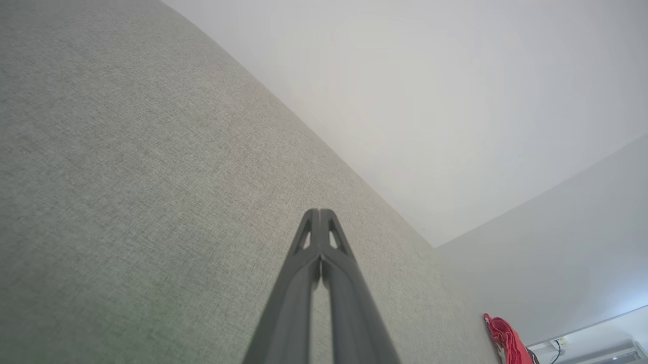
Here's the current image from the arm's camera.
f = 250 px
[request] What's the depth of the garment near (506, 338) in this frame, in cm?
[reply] 45.4
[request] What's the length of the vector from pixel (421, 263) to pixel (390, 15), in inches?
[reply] 19.5
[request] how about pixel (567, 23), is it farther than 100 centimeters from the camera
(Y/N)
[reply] N.
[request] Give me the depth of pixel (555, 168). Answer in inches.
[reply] 25.5
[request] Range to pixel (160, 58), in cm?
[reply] 27.3
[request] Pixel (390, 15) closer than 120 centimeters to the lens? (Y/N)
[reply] Y.
